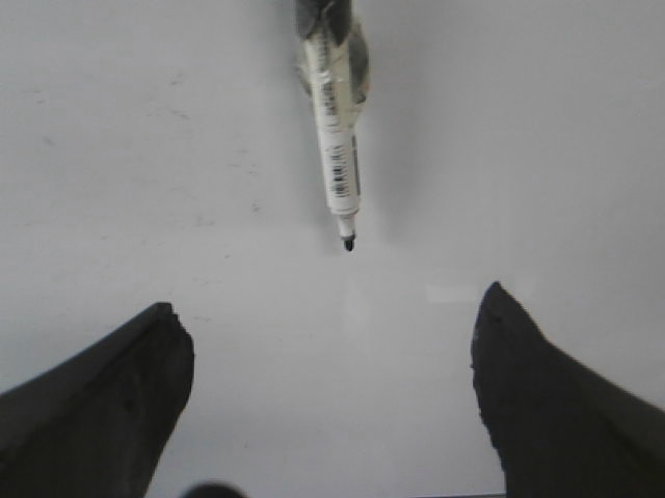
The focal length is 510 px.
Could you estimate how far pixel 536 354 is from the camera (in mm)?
89

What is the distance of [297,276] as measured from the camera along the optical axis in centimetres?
26.5

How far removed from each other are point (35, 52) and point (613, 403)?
22.7 cm

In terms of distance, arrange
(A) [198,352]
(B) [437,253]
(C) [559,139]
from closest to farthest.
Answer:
(C) [559,139] < (B) [437,253] < (A) [198,352]

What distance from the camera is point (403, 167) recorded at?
0.786 ft

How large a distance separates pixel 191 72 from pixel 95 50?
1.50 inches

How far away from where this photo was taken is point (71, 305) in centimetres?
26.2

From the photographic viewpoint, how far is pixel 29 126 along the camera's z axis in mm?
219

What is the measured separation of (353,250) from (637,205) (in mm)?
144

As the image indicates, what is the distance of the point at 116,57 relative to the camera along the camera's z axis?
209 mm

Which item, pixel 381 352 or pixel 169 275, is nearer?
pixel 169 275

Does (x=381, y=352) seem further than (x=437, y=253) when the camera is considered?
Yes

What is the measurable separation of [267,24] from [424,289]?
0.154 metres

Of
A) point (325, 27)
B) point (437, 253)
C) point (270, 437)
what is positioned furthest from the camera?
point (270, 437)

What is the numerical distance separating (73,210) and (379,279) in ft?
0.501

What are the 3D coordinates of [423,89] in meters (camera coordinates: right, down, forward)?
(0.039, -0.060, 0.223)

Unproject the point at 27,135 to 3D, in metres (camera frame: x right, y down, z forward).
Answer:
(-0.131, -0.039, 0.220)

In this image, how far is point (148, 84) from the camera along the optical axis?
21.4cm

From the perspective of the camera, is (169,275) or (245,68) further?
(169,275)

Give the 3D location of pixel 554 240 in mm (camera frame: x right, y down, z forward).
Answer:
(114, 7, 265)

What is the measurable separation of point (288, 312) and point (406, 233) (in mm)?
77

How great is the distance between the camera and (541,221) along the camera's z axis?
0.851ft

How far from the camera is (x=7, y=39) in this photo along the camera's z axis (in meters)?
0.203
